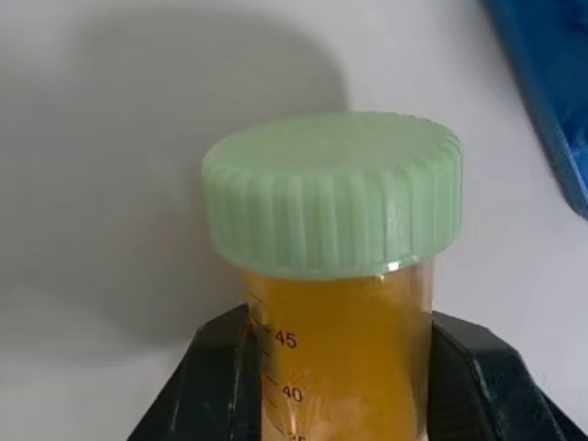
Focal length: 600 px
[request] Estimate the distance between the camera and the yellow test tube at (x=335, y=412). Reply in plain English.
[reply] About 9 centimetres.
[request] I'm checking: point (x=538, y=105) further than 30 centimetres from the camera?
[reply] No
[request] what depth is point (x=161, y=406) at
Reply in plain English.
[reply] Its depth is about 7 centimetres.
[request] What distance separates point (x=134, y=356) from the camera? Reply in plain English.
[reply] Somewhere near 10 centimetres.
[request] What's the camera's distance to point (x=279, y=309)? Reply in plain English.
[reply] I'd say 9 centimetres.
